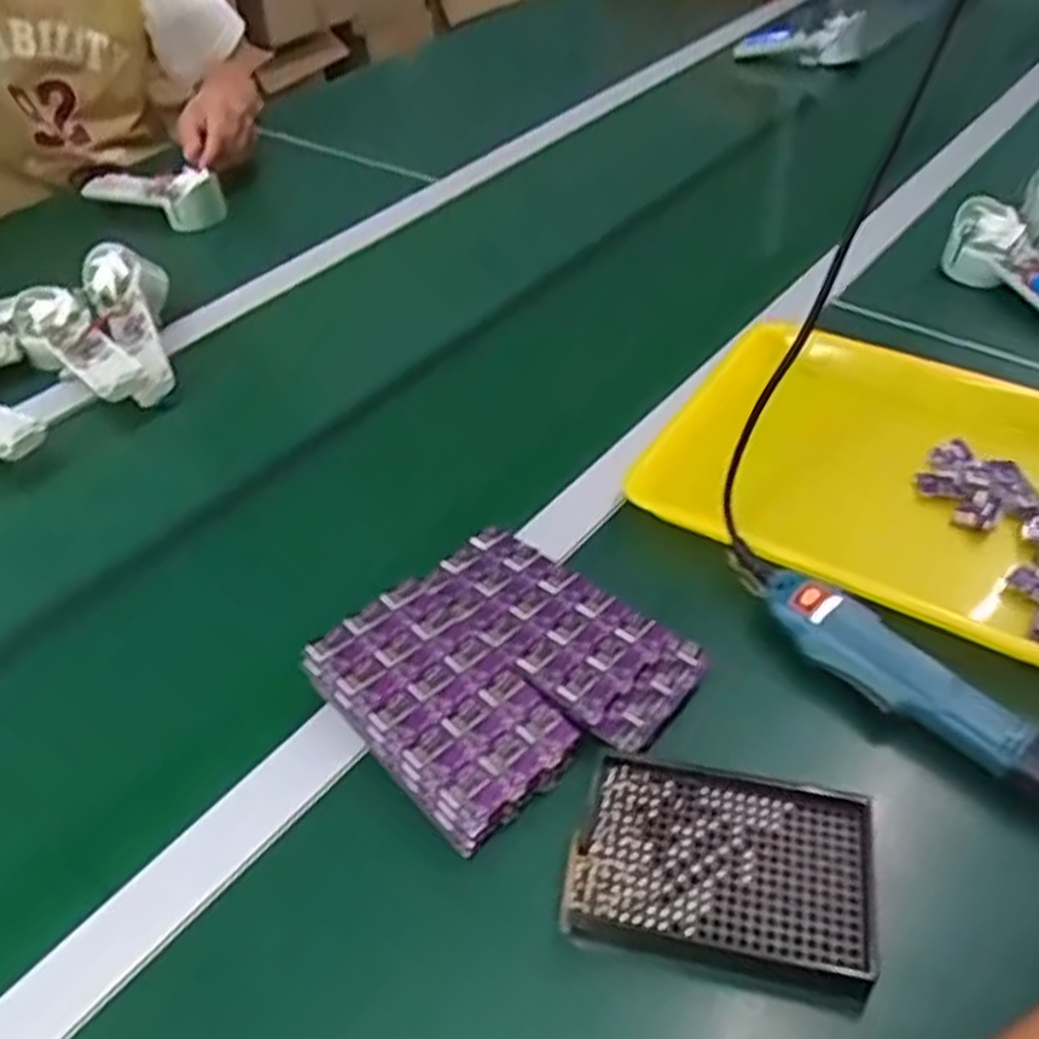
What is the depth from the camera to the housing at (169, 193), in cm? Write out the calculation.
Edges: (81, 195), (219, 182)
Actual span parallel to the image plane ≈ 16.0 cm
Span in pixels = √((219 − 81)² + (195 − 182)²) = 139 px
Focal length ≈ 900 px
Distance from the camera = focal length × actual span ÷ span in pixels = 900 × 16.0 ÷ 139 = 103.6 cm
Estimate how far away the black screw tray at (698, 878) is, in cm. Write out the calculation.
Edges: (573, 839), (876, 902)
Actual span parallel to the image plane ≈ 15.1 cm
Span in pixels = √((876 − 573)² + (902 − 839)²) = 309 px
Distance from the camera = focal length × actual span ÷ span in pixels = 900 × 15.1 ÷ 309 = 44.0 cm
